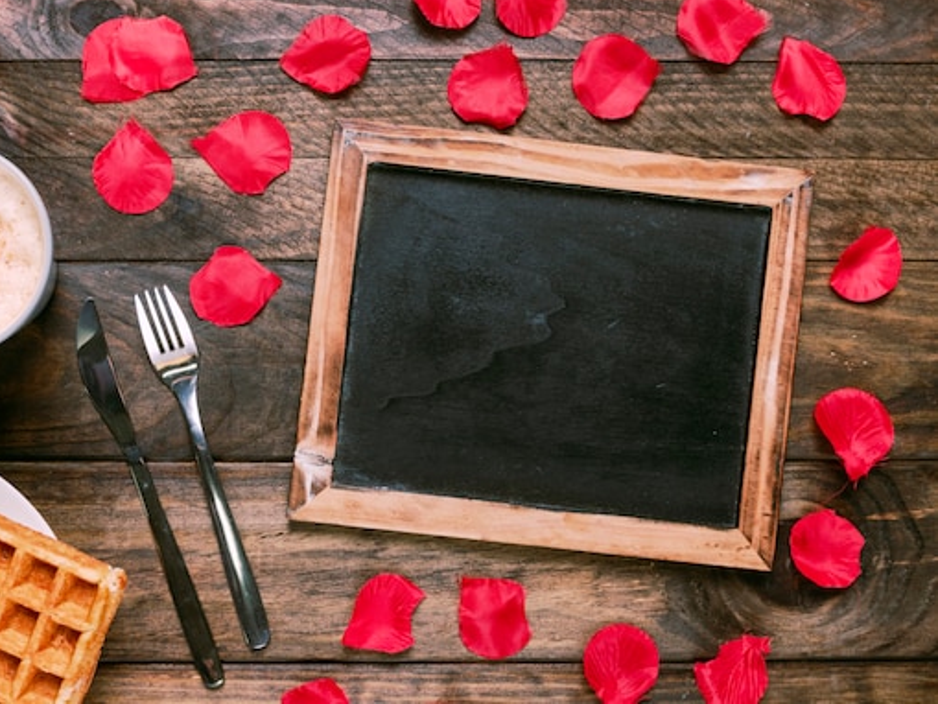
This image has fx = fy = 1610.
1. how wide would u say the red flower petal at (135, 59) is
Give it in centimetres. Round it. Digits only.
5
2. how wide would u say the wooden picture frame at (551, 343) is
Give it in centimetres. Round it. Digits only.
23
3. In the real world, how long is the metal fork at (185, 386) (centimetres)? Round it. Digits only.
17
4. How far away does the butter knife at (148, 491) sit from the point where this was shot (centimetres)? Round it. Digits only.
75
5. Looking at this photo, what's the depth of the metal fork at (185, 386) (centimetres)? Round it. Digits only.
75
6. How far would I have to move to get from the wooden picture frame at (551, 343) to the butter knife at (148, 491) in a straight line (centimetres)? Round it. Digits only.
20
